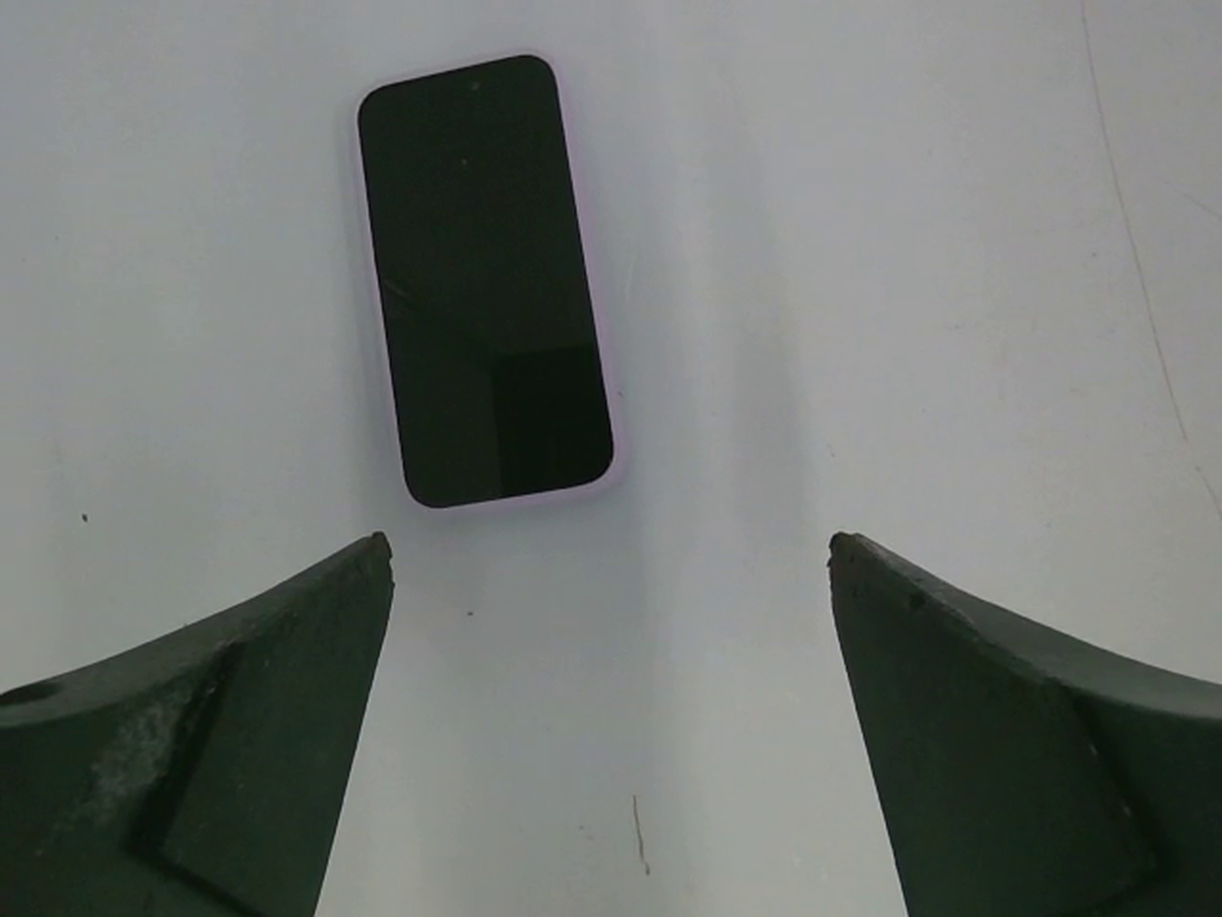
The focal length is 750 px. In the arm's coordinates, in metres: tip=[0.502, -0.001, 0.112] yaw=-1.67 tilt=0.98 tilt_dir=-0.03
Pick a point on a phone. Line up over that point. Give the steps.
Phone: at (499, 373)
Spot straight below the gripper: (643, 546)
Offset right in the image ≈ -0.046 m
Offset up in the image ≈ 0.057 m
Image right, in the arm's axes = (cos(yaw), sin(yaw)) = (cos(-1.67), sin(-1.67)) = (-0.099, -0.995)
Image up, in the arm's axes = (-sin(yaw), cos(yaw)) = (0.995, -0.099)
Move = offset right * image right + offset up * image up = -0.046 * (-0.099, -0.995) + 0.057 * (0.995, -0.099) = (0.061, 0.040) m
Target = tip + move = (0.502, -0.001) + (0.061, 0.040) = (0.563, 0.039) m
Length of the move = sqrt(0.061^2 + 0.040^2) = 0.073 m
Already lined up (within 0.02 m)? 0.073 >= 0.02, so no
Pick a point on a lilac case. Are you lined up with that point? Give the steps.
Lilac case: at (613, 472)
Spot straight below the gripper: (643, 546)
Offset right in the image ≈ -0.009 m
Offset up in the image ≈ 0.024 m
Image right, in the arm's axes = (cos(yaw), sin(yaw)) = (cos(-1.67), sin(-1.67)) = (-0.099, -0.995)
Image up, in the arm's axes = (-sin(yaw), cos(yaw)) = (0.995, -0.099)
Move = offset right * image right + offset up * image up = -0.009 * (-0.099, -0.995) + 0.024 * (0.995, -0.099) = (0.025, 0.007) m
Target = tip + move = (0.502, -0.001) + (0.025, 0.007) = (0.527, 0.006) m
Length of the move = sqrt(0.025^2 + 0.007^2) = 0.026 m
Lined up (within 0.02 m)? 0.026 >= 0.02, so no
